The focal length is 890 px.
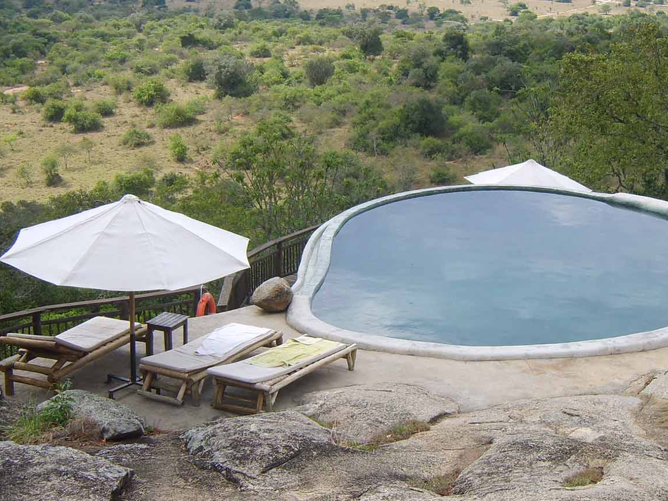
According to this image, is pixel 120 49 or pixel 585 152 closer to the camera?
pixel 585 152

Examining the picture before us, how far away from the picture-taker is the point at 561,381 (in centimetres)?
839

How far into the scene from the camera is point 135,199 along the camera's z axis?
8.43 meters

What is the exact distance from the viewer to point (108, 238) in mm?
8054

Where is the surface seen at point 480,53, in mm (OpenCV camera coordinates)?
(8488, -11385, 50751)

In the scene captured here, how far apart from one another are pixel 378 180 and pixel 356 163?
6.45 m

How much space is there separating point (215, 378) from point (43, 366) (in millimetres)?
1711

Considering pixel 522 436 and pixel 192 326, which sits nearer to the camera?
pixel 522 436

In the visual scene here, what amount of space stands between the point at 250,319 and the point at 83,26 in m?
68.7

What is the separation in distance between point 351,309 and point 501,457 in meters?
5.91

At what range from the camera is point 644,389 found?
7892mm

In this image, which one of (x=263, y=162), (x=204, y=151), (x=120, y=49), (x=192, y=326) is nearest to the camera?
(x=192, y=326)

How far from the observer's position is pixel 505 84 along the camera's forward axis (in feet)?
147

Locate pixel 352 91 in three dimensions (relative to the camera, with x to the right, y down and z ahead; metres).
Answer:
(1.03, -8.53, 47.63)

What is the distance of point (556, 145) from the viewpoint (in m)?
25.8

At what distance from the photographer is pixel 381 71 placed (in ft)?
172

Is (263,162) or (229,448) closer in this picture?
(229,448)

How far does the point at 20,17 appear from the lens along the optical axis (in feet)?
250

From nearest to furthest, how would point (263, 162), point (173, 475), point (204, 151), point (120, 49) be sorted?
point (173, 475), point (263, 162), point (204, 151), point (120, 49)

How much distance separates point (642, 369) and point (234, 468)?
4692mm

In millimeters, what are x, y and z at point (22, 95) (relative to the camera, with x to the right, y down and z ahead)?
(-16833, -8393, 49924)

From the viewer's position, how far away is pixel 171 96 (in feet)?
165

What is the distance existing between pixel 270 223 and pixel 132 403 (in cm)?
1289
